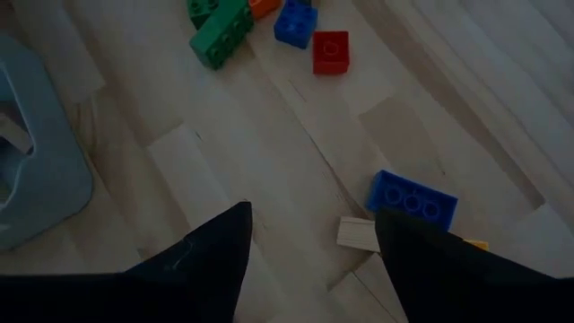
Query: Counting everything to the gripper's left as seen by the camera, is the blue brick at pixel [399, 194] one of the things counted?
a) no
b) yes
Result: a) no
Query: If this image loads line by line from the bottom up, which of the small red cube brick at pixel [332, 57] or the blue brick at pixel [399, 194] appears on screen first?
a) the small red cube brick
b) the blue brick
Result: b) the blue brick
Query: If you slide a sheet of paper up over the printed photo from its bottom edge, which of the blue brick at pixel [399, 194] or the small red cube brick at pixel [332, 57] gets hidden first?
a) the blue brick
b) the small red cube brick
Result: a) the blue brick
